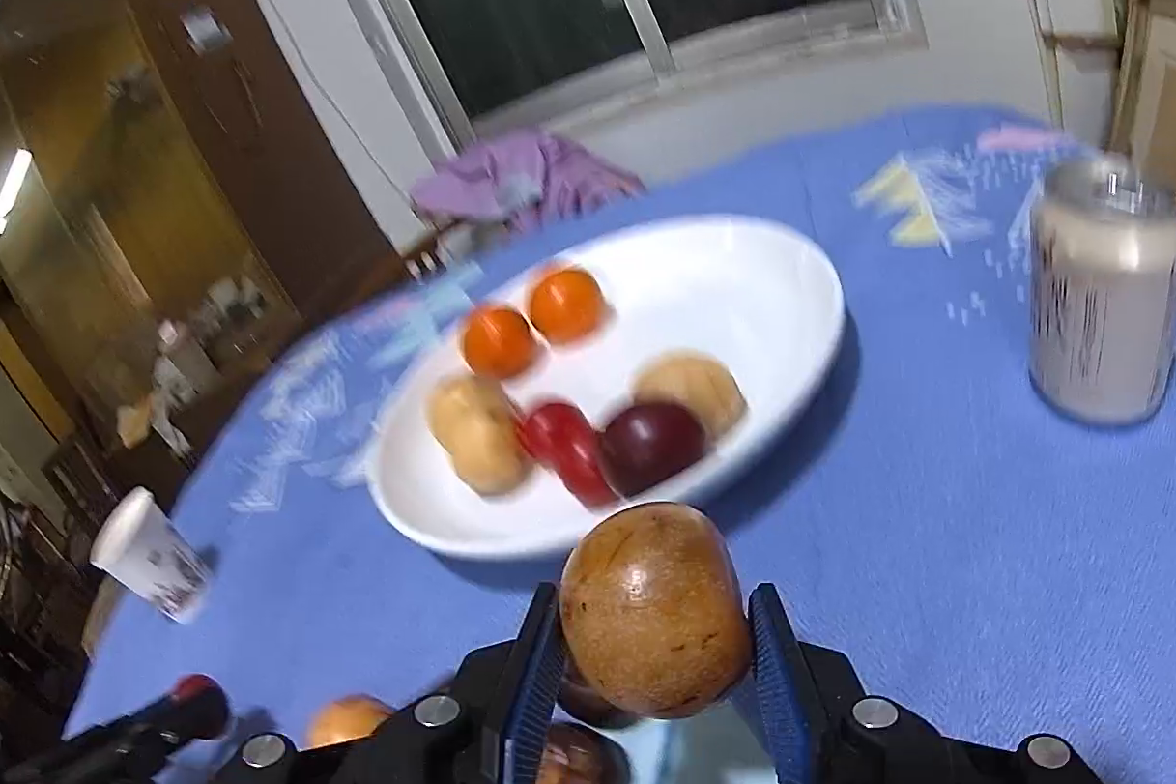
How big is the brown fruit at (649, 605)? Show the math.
Real size ≈ 4.2 cm
Opposite edges: (627, 508), (675, 718)
Size in the image = √((675 - 627)² + (718 - 508)²) = 215 px
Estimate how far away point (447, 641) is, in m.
0.23
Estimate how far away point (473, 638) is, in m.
0.23
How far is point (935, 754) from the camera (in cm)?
6.5
